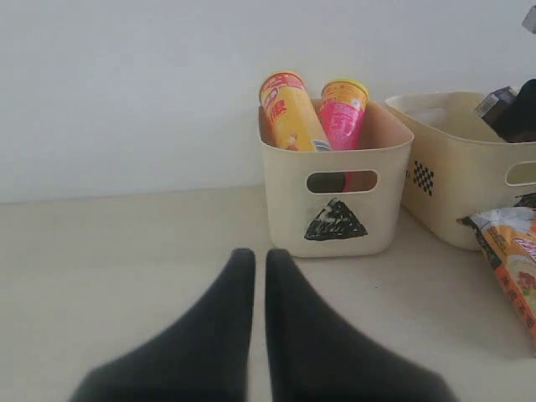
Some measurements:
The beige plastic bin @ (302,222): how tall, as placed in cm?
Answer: I'd say 14.2 centimeters.
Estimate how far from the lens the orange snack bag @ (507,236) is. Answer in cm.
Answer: Its depth is about 42.6 centimeters.
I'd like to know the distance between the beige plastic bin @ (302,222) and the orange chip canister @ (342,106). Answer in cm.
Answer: My estimate is 19.2 centimeters.
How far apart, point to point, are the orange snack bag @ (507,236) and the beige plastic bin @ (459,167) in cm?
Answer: Just about 8.7 centimeters.
